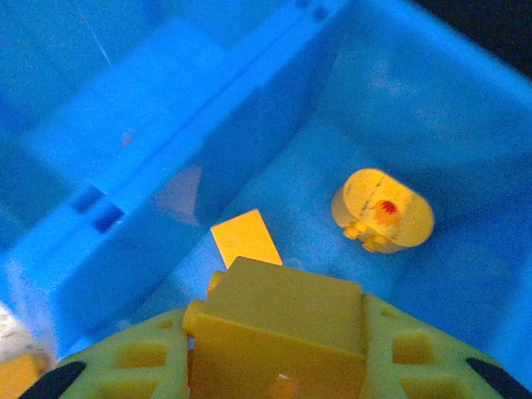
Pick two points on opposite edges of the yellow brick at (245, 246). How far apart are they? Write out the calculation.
Actual size ≈ 3.1 cm
Edge pixels: (222, 256), (270, 236)
Size in the image = √((270 − 222)² + (256 − 236)²) = 52 px
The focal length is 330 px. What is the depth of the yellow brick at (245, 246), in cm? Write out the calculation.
Depth = focal length × actual size ÷ size in the image = 330 × 3.1 ÷ 52 = 19.7 cm
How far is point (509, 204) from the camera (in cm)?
16.8
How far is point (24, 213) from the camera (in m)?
0.224
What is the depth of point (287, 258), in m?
0.229
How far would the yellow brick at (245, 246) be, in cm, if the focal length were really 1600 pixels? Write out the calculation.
Depth = focal length × actual size ÷ size in the image = 1600 × 3.1 ÷ 52 = 95.4 cm
